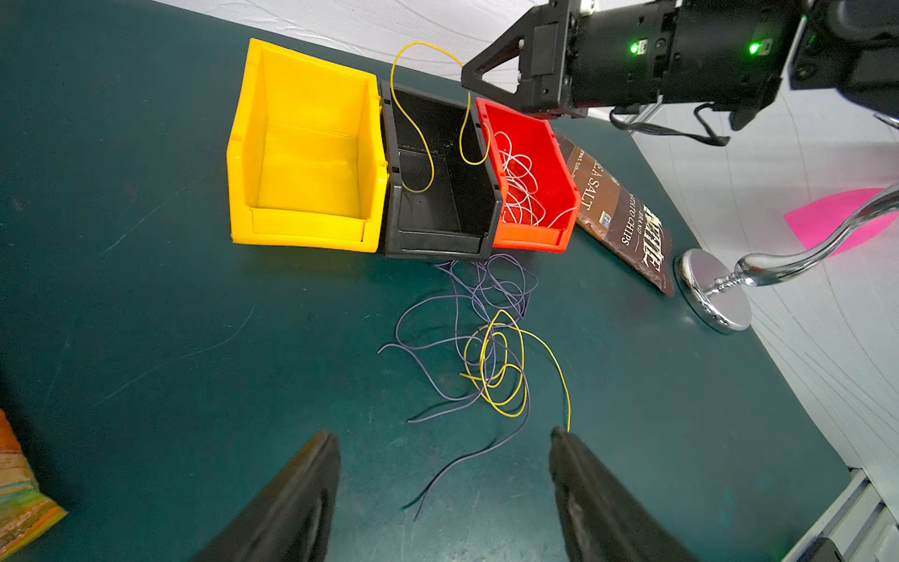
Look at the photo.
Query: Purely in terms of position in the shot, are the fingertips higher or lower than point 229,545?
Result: higher
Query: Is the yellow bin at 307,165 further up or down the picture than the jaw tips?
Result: up
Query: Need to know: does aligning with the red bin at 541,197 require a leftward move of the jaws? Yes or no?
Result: no
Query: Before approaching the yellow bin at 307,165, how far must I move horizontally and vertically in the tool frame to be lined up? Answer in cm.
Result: 15.1 cm left, then 2.9 cm up
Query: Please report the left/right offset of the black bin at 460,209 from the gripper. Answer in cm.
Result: 2.0 cm right
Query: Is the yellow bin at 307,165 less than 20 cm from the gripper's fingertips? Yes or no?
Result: no
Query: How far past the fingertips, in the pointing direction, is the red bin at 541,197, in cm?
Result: ~37.6 cm
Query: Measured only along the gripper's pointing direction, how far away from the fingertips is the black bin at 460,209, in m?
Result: ~0.322 m
